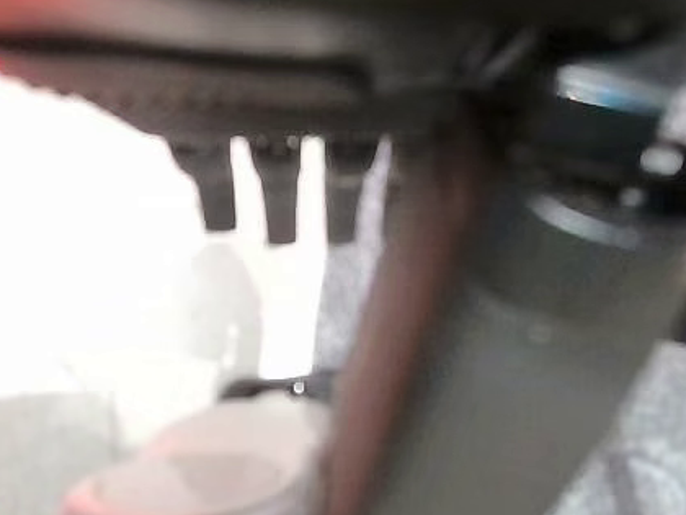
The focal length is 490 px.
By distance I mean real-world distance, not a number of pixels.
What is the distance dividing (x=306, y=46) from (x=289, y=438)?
16.0 cm

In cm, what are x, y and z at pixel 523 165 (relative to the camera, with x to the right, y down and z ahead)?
(1.6, -0.8, 4.6)

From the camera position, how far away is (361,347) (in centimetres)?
6.7

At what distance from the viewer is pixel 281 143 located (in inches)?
5.12

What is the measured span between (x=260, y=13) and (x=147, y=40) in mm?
12

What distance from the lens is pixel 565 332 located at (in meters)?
0.047

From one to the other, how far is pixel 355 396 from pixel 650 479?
21.01 inches

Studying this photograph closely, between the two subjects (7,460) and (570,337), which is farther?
(7,460)

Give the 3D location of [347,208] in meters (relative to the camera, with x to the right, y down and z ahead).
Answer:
(0.001, -0.017, 0.177)

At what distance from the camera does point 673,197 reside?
4.9cm

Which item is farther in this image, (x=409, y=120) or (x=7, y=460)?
(x=7, y=460)

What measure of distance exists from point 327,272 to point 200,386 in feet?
0.527

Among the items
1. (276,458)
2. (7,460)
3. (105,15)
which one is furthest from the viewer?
(7,460)

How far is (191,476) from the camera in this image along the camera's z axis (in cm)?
14.5

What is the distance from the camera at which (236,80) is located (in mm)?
54

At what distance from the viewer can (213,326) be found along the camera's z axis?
1.507 ft

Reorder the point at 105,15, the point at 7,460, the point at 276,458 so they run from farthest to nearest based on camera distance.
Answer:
the point at 7,460 > the point at 276,458 > the point at 105,15

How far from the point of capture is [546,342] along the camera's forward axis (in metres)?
0.048

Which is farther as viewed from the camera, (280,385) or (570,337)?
(280,385)

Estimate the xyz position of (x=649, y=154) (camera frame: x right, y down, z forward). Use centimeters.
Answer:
(3.1, -1.0, 5.2)

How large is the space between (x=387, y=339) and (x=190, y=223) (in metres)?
0.447

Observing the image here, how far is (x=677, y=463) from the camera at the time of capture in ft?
1.571

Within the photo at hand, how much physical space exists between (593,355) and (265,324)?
1.403 ft
